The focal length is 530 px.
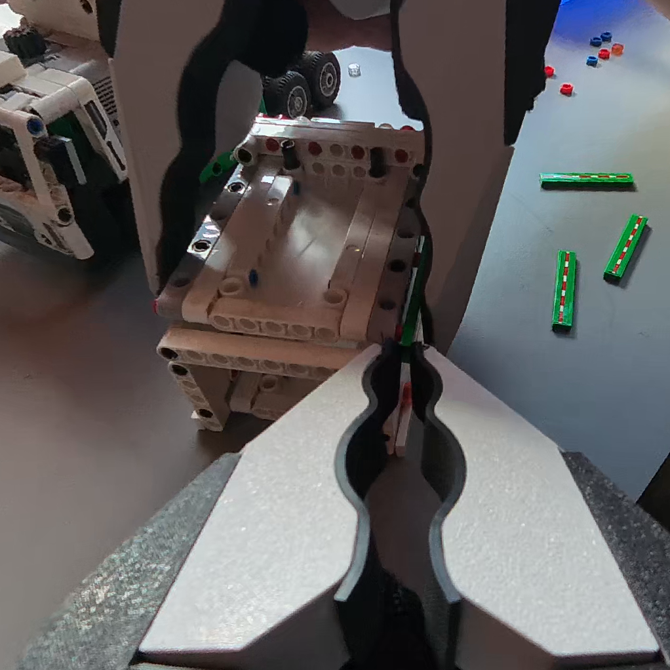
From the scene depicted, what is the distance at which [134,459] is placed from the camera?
0.650ft

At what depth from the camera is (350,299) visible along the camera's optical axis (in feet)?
0.52

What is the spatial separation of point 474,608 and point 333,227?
0.469ft

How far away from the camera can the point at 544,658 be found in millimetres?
56

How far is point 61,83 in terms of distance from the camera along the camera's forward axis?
0.23 meters

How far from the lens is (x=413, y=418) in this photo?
193 millimetres

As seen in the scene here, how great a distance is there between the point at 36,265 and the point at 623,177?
29.5 centimetres

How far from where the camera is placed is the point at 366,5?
16.3cm

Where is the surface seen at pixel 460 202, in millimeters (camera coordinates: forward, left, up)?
(140, -34, 33)

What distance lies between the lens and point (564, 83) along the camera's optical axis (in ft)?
1.16

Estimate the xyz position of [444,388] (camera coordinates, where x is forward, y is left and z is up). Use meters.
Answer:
(0.112, -0.025, -0.012)

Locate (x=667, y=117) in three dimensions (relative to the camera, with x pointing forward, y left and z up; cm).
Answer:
(31.4, -20.4, 12.9)

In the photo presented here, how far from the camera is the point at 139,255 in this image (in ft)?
0.91

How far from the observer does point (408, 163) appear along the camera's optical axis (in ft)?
0.65
